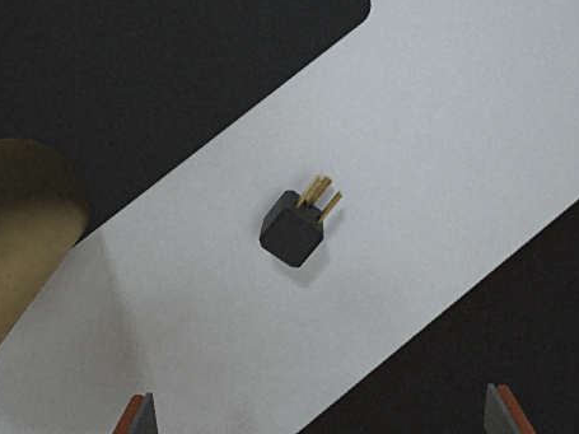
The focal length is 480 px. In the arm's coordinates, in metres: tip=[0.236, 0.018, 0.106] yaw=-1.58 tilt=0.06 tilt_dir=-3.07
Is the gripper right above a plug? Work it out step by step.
Plug: pixel (297, 223)
Going straight down, the gripper lands at: (316, 246)
Gap right in the image ≈ -0.008 m
Gap up in the image ≈ 0.027 m
Image right, in the arm's axes = (cos(yaw), sin(yaw)) = (cos(-1.58), sin(-1.58)) = (-0.009, -1.000)
Image up, in the arm's axes = (-sin(yaw), cos(yaw)) = (1.000, -0.009)
Move = gap right × image right + gap up × image up = -0.008 × (-0.009, -1.000) + 0.027 × (1.000, -0.009) = (0.027, 0.008) m
Goal = tip + move = (0.236, 0.018) + (0.027, 0.008) = (0.263, 0.026) m
Length of the move = √(0.027² + 0.008²) = 0.028 m
Lined up (within 0.02 m)? 0.028 ≥ 0.02, so no
